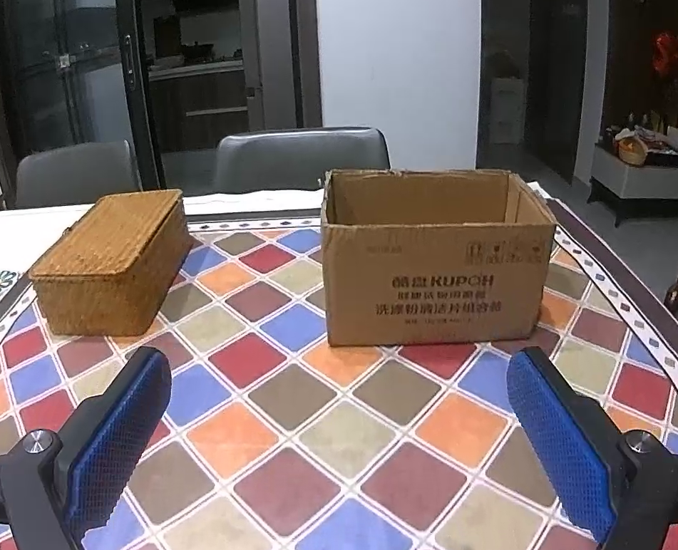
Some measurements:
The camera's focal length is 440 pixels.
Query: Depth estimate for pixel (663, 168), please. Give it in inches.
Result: ~77 inches
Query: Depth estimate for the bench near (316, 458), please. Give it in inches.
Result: ~14 inches
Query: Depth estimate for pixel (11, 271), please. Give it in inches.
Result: ~25 inches
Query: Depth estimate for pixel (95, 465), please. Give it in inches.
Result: ~3 inches
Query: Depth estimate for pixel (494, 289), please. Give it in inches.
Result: ~17 inches
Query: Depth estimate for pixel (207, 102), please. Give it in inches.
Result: ~128 inches
